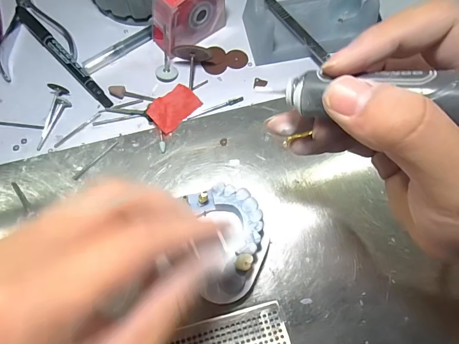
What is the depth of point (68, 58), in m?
0.280
